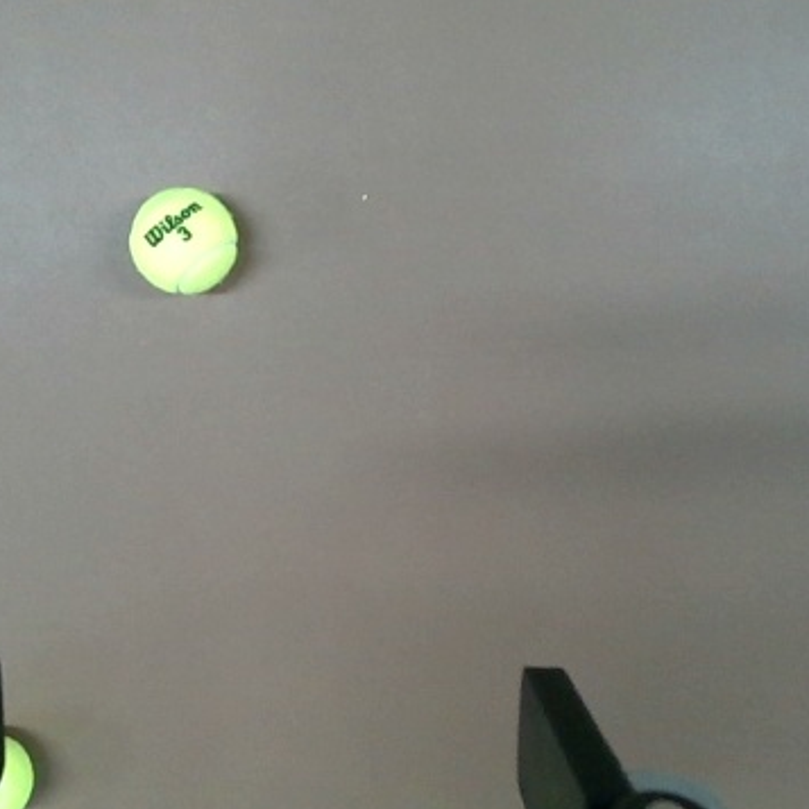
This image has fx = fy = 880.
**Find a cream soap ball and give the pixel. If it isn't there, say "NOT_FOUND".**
NOT_FOUND

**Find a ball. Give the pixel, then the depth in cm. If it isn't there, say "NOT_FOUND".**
[184, 241], 54.6 cm

